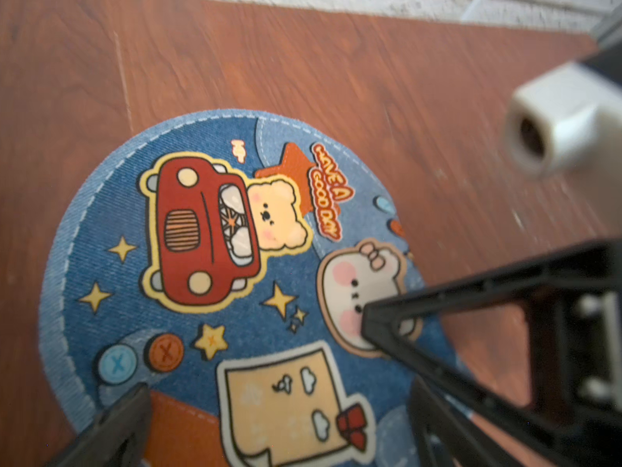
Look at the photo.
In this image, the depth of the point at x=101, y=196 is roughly 109 millimeters.
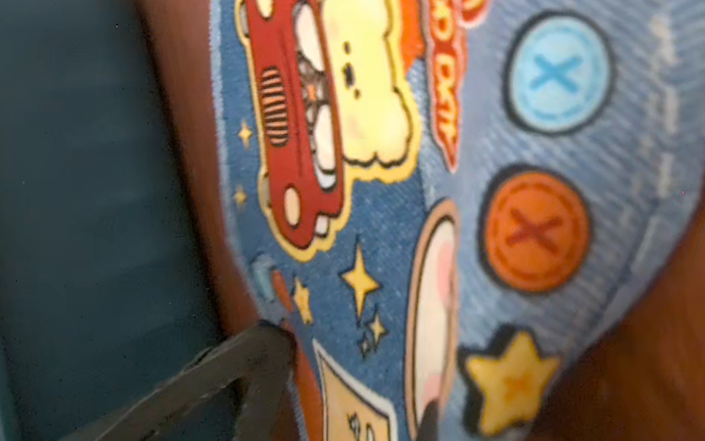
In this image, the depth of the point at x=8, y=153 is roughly 211 millimeters.
